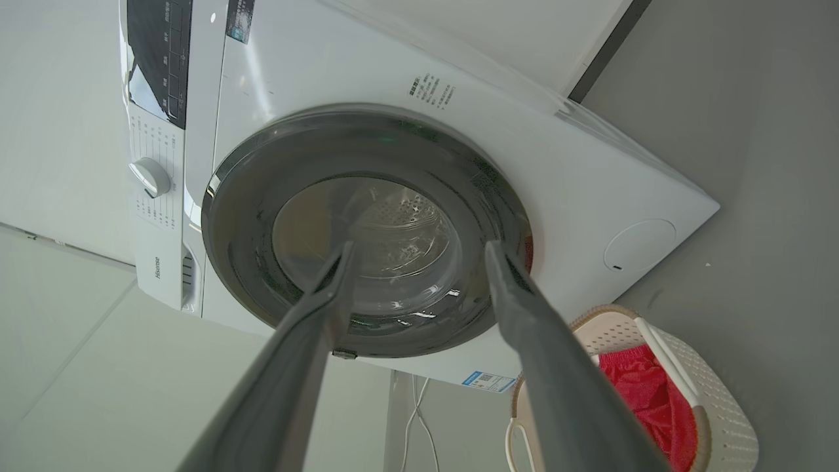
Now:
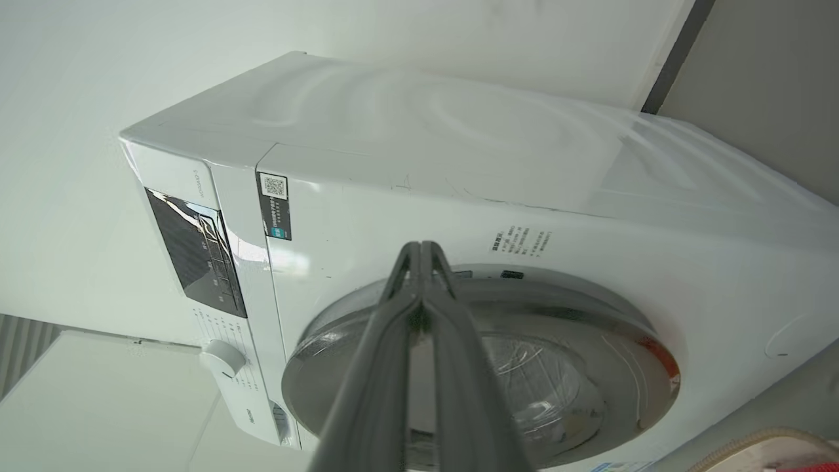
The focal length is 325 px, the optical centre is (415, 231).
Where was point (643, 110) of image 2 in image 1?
[570, 97]
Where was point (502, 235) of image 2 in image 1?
[419, 80]
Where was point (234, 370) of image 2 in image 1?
[158, 190]
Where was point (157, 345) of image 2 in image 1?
[55, 243]
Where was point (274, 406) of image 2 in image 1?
[185, 255]
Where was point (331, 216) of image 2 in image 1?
[286, 26]
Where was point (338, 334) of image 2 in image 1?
[270, 137]
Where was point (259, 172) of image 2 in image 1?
out of view
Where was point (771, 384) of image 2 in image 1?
[609, 299]
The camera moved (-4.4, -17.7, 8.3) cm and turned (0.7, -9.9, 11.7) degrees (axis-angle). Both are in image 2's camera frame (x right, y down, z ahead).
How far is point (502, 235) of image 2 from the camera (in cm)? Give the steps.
Match in image 1: (419, 80)
Lens distortion: small
Without the rotation = (419, 80) rotated by (-0.7, 9.9, -11.7) degrees = (445, 80)
Parallax in y = 80 - 235 = -155 px
Pixels from centre = 80 - 231 = -151 px
Depth = (focal length × move down - pixels from centre × move ahead) / parallax = (325 × (-17.7) - (-151) × 8.3) / (-155) = (-5752.5 - (-1253.3)) / (-155) = -4499.2 / (-155) = 29.0 cm
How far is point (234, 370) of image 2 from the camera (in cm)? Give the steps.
Match in image 1: (158, 190)
Lens distortion: small
Without the rotation = (158, 190) rotated by (-0.7, 9.9, -11.7) degrees = (237, 240)
Parallax in y = 240 - 370 = -130 px
Pixels from centre = 240 - 231 = 9 px
Depth = (focal length × move down - pixels from centre × move ahead) / parallax = (325 × (-17.7) - 9 × 8.3) / (-130) = (-5752.5 - 74.7) / (-130) = -5827.2 / (-130) = 44.8 cm
